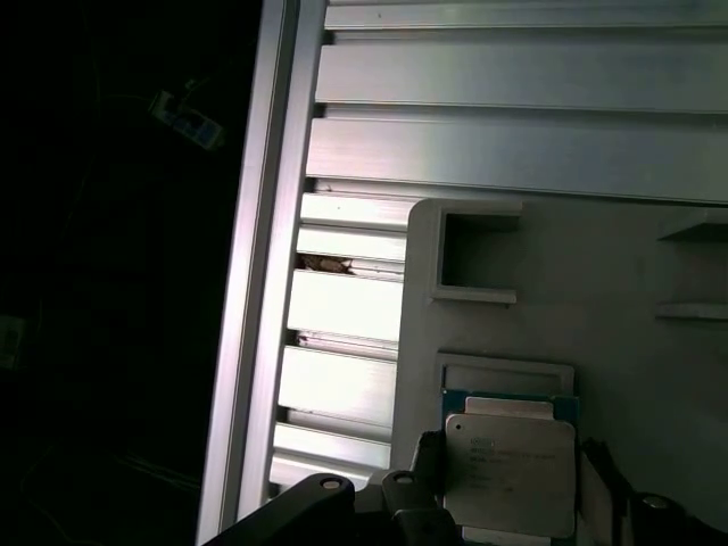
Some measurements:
* **the grey plastic tray @ x=637, y=341 depth from viewpoint:** 18.2 centimetres.
* **the cpu @ x=507, y=472 depth (from camera):** 12.2 centimetres.
* **the surface at x=666, y=292 z-depth:** 18.1 centimetres.
* **lens-to-surface at x=281, y=353 distance:** 21.8 centimetres.
* **the surface at x=362, y=480 depth value:** 20.7 centimetres.
* **range to the surface at x=306, y=71:** 22.4 centimetres.
* **the surface at x=271, y=115 depth estimate:** 22.4 centimetres.
* **viewer distance to the surface at x=425, y=370:** 19.7 centimetres.
